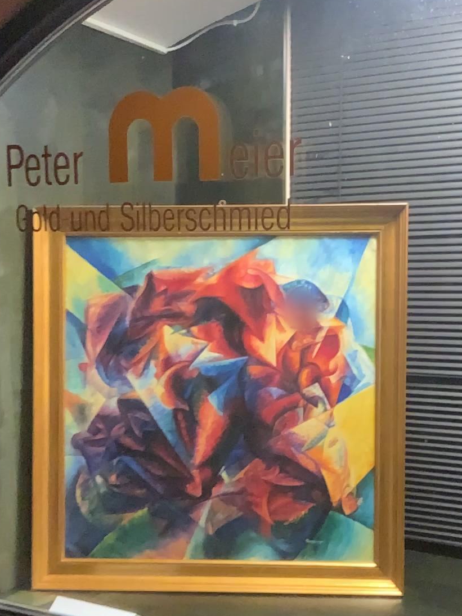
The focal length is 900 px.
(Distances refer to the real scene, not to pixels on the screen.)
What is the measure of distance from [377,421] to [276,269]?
1.34 feet

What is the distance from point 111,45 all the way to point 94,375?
87 cm

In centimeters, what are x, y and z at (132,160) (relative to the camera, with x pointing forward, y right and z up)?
(213, -23, 34)

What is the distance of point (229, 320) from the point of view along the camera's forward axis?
2.16m

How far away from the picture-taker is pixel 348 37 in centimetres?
233

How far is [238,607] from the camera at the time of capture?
1907mm

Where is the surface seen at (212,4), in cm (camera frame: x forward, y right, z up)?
(241, -4, 79)

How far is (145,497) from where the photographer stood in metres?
2.16

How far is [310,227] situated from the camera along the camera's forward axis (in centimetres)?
169

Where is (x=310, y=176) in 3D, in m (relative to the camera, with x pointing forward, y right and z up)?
(2.30, 0.20, 0.33)

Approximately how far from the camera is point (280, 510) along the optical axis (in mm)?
2116

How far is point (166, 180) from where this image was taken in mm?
2223

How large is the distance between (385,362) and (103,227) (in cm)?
79

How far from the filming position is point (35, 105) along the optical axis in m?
2.22

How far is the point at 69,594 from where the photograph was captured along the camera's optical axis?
205cm
